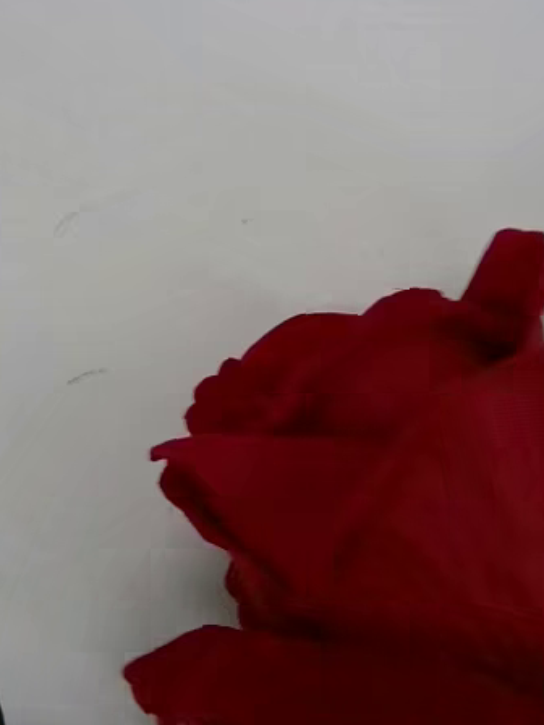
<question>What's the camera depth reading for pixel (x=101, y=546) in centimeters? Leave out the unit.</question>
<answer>15.4</answer>
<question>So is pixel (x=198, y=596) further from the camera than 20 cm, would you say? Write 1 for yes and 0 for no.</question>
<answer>0</answer>
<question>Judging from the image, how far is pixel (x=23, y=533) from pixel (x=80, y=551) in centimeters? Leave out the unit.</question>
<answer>1.5</answer>
